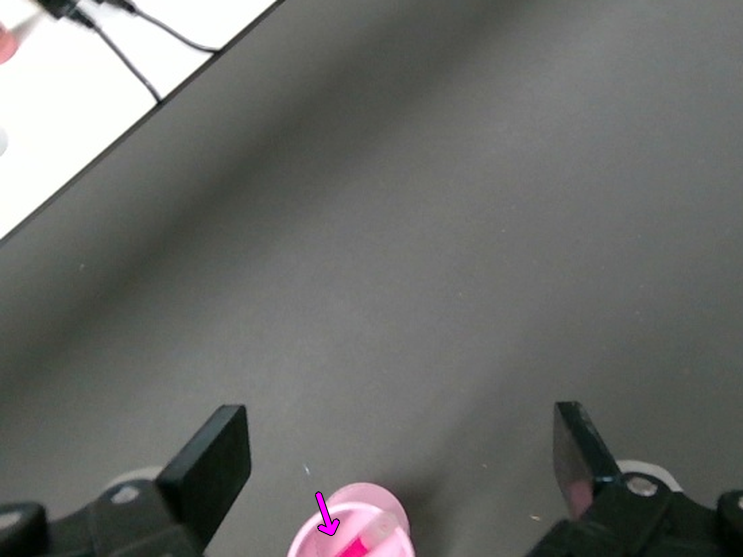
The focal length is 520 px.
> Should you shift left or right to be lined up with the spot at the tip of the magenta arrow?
Pretty sure it's left.
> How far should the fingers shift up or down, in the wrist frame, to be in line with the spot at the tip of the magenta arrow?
It's 0.183 m down.
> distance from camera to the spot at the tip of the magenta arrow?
The spot at the tip of the magenta arrow sits about 0.399 m away.
